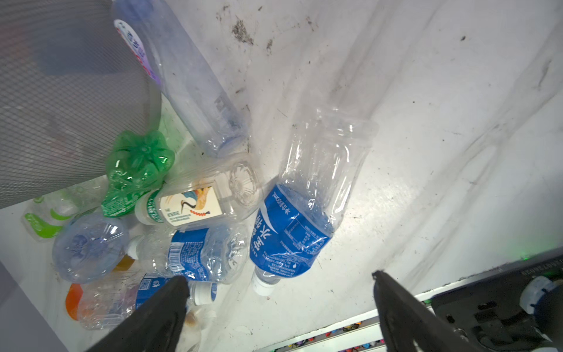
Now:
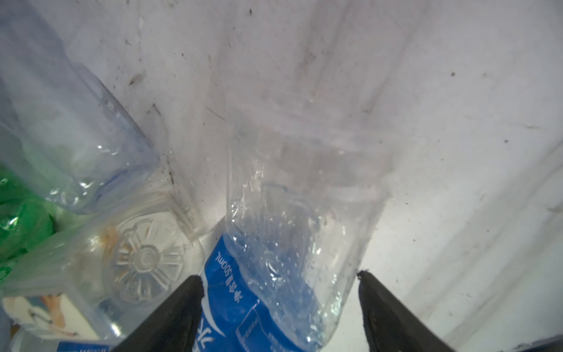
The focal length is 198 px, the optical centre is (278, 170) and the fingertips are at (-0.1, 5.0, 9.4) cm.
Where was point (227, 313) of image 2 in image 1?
[280, 220]
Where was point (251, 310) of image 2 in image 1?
[294, 219]
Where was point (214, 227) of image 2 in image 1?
[268, 182]
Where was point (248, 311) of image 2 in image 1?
[292, 219]
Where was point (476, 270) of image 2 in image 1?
[430, 220]
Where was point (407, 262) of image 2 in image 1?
[388, 213]
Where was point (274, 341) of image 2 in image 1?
[308, 229]
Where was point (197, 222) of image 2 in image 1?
[259, 177]
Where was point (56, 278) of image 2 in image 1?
[212, 178]
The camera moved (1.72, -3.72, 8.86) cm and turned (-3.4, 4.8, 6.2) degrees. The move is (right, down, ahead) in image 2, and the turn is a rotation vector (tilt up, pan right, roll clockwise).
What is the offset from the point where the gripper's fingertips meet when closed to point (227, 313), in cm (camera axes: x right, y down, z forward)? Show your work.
Match in image 1: (280, 220)
Lens distortion: small
With the camera's turn undone = (280, 220) rotated by (3.4, -4.8, -6.2) degrees = (268, 208)
Shift in y = 208 - 313 = -105 px
Pixels from centre = 208 - 170 = 38 px
Depth = (focal length * move down - pixels from centre * move ahead) / shift = (198 * (-3.72) - 38 * 8.86) / (-105) = (-736.56 - 336.68) / (-105) = -1073.24 / (-105) = 10.2 cm
Right of the camera ≈ -2.6 cm
Down from the camera ≈ 6.9 cm
Offset = (right, down, depth) - fingertips = (-2.6, 6.9, 10.2) - (-0.1, 5.0, 9.4) = (-2.5, 1.9, 0.8) cm
Between the fingers? no
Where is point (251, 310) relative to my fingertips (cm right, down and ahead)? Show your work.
Match in image 1: (294, 219)
Lens distortion: small
With the camera's turn undone = (294, 219) rotated by (3.4, -4.8, -6.2) degrees = (282, 205)
Shift in y = 205 - 310 = -105 px
Pixels from centre = 205 - 170 = 35 px
Depth = (focal length * move down - pixels from centre * move ahead) / shift = (198 * (-3.72) - 35 * 8.86) / (-105) = (-736.56 - 310.1) / (-105) = -1046.66 / (-105) = 10.0 cm
Right of the camera ≈ -1.4 cm
Down from the camera ≈ 6.7 cm
Offset = (right, down, depth) - fingertips = (-1.4, 6.7, 10.0) - (-0.1, 5.0, 9.4) = (-1.3, 1.7, 0.6) cm
Between the fingers? maybe
